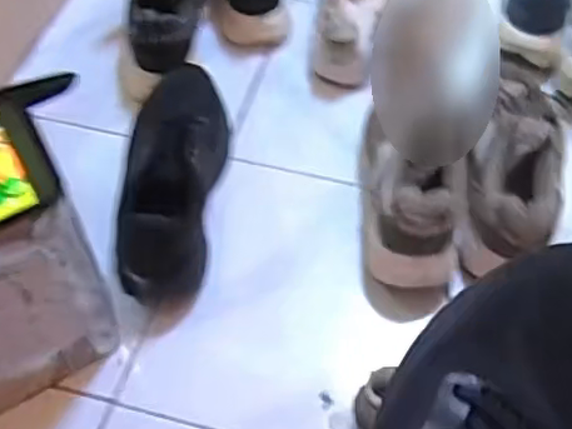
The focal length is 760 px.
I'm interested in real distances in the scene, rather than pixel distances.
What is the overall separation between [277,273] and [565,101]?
417mm

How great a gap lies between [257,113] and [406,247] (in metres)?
0.297

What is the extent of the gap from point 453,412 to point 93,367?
47.8cm

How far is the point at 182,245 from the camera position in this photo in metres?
0.738

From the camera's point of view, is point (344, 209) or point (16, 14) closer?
point (344, 209)

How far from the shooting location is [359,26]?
2.964ft

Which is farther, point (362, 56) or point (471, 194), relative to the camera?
point (362, 56)

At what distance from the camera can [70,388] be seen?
70.8 centimetres

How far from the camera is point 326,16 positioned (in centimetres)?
88.6

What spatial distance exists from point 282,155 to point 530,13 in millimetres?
375

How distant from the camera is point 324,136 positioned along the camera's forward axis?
0.889 metres

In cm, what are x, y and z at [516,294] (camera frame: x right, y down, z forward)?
(10.2, 3.5, 33.4)

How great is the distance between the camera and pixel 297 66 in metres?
0.956

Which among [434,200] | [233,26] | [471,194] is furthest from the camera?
[233,26]

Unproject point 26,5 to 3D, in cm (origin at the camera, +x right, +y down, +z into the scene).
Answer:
(-32.6, -26.5, 95.9)

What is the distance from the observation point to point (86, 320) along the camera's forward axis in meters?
0.676

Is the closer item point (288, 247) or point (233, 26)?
point (288, 247)

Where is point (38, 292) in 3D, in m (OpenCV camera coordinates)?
(-0.197, 0.061, 0.622)

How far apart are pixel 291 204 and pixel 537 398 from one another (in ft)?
1.742

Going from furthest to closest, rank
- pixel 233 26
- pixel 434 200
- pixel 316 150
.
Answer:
pixel 233 26 → pixel 316 150 → pixel 434 200

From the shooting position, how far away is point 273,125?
901 millimetres

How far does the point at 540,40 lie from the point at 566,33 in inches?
3.98

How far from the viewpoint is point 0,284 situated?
1.917 ft
